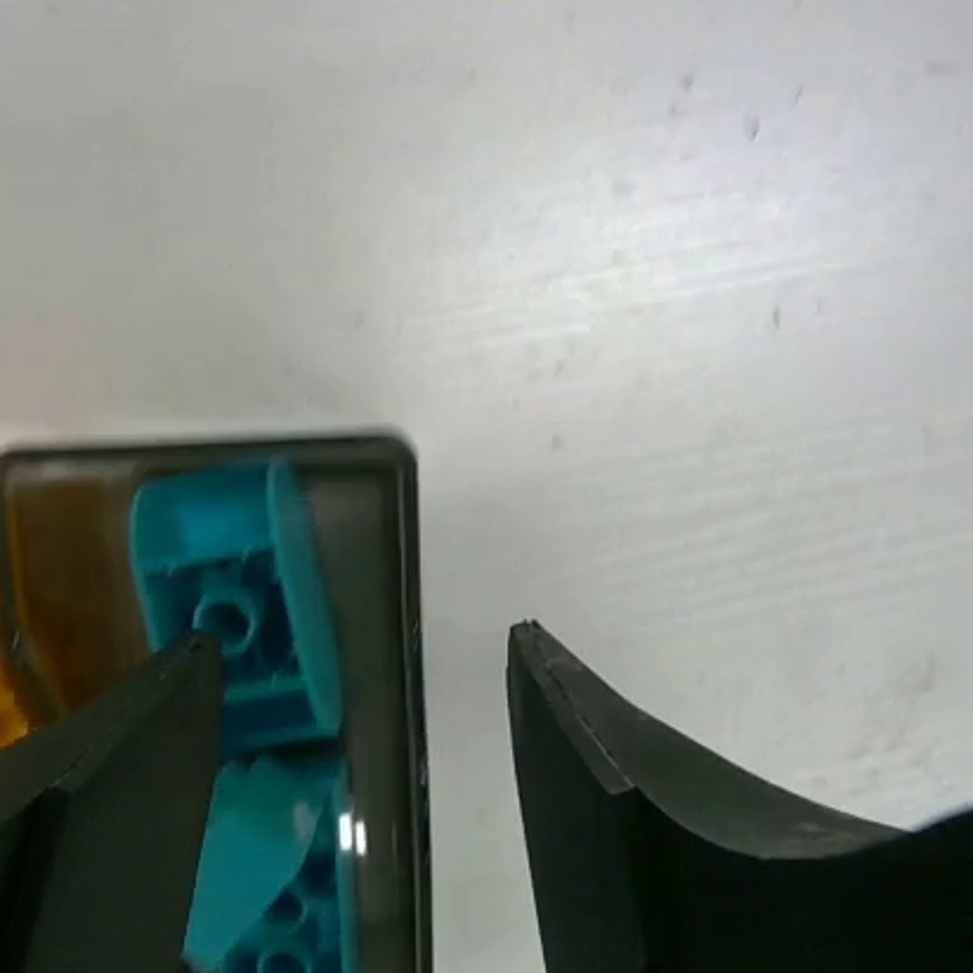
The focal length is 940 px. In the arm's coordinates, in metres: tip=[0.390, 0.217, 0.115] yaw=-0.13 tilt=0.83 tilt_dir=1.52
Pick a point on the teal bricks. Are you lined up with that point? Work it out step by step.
Teal bricks: at (239, 577)
Going straight down, the gripper lands at: (406, 586)
Offset right in the image ≈ -0.032 m
Offset up in the image ≈ 0.007 m
Image right, in the arm's axes = (cos(yaw), sin(yaw)) = (cos(-0.13), sin(-0.13)) = (0.992, -0.130)
Image up, in the arm's axes = (-sin(yaw), cos(yaw)) = (0.130, 0.992)
Move = offset right × image right + offset up × image up = -0.032 × (0.992, -0.130) + 0.007 × (0.130, 0.992) = (-0.031, 0.011) m
New position = tip + move = (0.390, 0.217) + (-0.031, 0.011) = (0.359, 0.228) m
Length of the move = √((-0.031)² + 0.011²) = 0.033 m
Lined up (within 0.02 m)? 0.033 ≥ 0.02, so no
